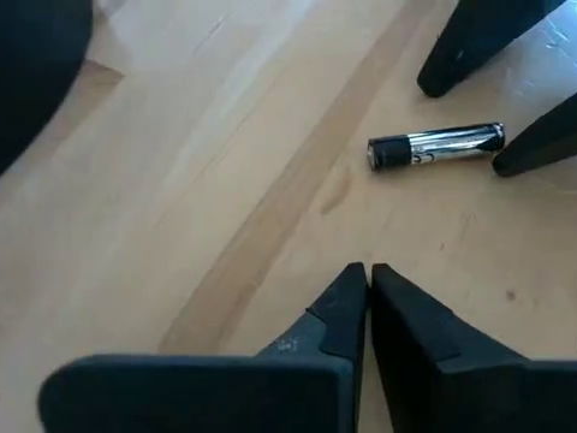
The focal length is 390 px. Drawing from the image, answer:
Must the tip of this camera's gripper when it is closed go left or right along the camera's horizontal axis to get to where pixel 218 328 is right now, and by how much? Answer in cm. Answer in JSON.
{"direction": "left", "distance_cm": 3.9}

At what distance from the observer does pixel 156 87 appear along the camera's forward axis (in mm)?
141

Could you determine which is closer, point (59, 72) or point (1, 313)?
point (1, 313)

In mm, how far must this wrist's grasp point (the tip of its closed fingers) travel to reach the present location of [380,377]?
24

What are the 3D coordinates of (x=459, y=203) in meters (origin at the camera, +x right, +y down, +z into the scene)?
(0.052, -0.004, 0.113)

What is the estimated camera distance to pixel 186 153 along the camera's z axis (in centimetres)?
12.9

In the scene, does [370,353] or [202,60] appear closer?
[370,353]

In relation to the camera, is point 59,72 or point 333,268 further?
point 59,72

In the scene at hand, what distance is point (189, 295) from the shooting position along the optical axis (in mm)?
110

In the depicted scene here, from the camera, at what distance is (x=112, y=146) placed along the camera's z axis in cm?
13.3

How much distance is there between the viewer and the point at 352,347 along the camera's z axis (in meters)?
0.063

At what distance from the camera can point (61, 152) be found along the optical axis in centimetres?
13.3

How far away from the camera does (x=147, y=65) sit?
146 mm

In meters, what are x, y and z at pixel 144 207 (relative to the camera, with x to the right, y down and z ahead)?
(-0.043, -0.003, 0.122)

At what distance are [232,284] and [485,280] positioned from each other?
0.070 metres

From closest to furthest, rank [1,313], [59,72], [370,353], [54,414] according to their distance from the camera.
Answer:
1. [54,414]
2. [370,353]
3. [1,313]
4. [59,72]

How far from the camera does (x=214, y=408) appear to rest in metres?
0.036

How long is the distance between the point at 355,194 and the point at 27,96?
0.352 feet

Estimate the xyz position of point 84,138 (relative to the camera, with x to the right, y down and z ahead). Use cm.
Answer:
(-6.7, -2.6, 13.5)

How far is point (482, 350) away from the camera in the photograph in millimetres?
59

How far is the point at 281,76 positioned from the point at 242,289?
0.075 meters

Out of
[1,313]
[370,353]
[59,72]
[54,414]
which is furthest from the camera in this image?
[59,72]

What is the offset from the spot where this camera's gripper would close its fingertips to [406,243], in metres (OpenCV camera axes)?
(0.013, -0.012, 0.002)

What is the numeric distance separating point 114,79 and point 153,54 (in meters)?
0.017

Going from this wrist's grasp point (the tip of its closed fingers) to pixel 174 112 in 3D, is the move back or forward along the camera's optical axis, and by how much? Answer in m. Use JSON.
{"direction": "forward", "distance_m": 0.028}

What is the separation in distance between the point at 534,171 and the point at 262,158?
0.282 ft

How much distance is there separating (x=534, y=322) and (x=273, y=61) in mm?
117
